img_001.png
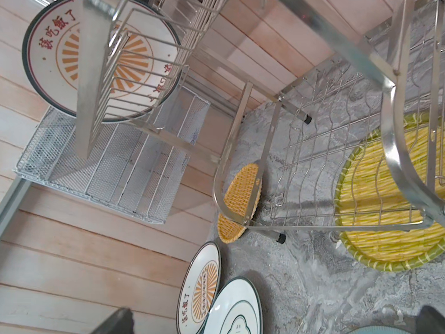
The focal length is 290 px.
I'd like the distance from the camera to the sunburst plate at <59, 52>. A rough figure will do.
I'd estimate 16 inches.

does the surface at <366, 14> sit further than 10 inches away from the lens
Yes.

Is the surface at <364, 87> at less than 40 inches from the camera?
Yes.

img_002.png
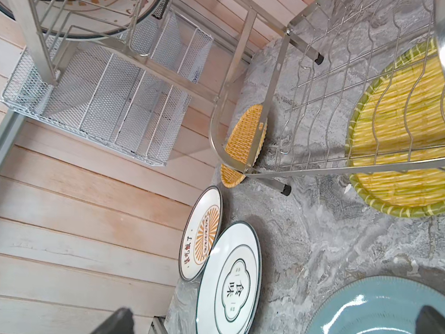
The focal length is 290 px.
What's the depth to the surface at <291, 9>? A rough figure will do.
That's 26 inches.

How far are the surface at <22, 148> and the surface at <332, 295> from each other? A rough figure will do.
The distance is about 28 inches.

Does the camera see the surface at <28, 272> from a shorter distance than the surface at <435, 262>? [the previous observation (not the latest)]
No.

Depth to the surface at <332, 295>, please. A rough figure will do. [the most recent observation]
Its depth is about 11 inches.

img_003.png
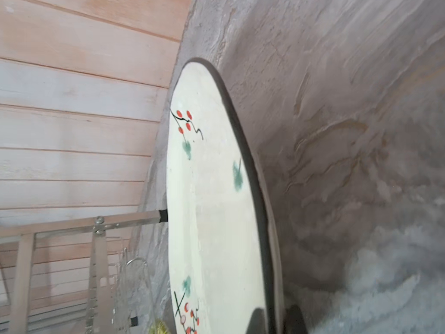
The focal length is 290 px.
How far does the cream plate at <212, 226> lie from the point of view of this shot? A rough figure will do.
It's 7 inches away.

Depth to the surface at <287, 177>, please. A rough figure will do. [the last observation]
Around 7 inches.

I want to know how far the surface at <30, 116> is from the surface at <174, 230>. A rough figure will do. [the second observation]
I get 16 inches.

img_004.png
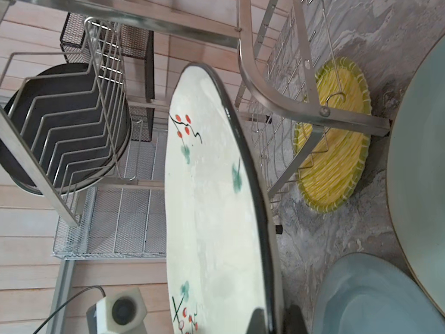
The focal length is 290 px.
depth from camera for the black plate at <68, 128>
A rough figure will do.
Estimated at 14 inches.

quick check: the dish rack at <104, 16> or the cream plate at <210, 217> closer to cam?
That's the cream plate.

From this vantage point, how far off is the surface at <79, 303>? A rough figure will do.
About 32 inches from the camera.

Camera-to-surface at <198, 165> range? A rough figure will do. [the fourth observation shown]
7 inches, roughly.

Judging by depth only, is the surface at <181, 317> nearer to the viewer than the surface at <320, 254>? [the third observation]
No.

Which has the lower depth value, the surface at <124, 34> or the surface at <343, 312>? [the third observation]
That's the surface at <343, 312>.

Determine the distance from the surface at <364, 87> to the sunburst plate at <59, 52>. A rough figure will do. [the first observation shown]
About 17 inches apart.

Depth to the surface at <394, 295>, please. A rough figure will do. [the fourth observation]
Depth: 9 inches.

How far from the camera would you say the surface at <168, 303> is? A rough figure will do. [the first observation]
Roughly 32 inches.

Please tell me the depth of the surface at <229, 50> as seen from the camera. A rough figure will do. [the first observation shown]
29 inches.

